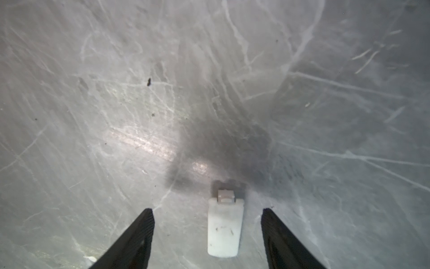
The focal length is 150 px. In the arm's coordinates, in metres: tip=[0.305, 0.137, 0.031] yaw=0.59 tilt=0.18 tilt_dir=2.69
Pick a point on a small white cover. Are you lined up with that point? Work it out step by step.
Small white cover: pixel (224, 229)
Where the gripper would land: (209, 204)
Error right in the image ≈ 0.012 m
Error up in the image ≈ -0.022 m
Image right, in the arm's axes = (cos(yaw), sin(yaw)) = (cos(0.59), sin(0.59)) = (0.831, 0.556)
Image up, in the arm's axes = (-sin(yaw), cos(yaw)) = (-0.556, 0.831)
Move = error right × image right + error up × image up = 0.012 × (0.831, 0.556) + (-0.022) × (-0.556, 0.831) = (0.022, -0.012) m
New position = tip + move = (0.305, 0.137) + (0.022, -0.012) = (0.327, 0.125) m
Distance to move = √(0.022² + (-0.012)²) = 0.025 m
Lined up (within 0.02 m)? 0.025 ≥ 0.02, so no
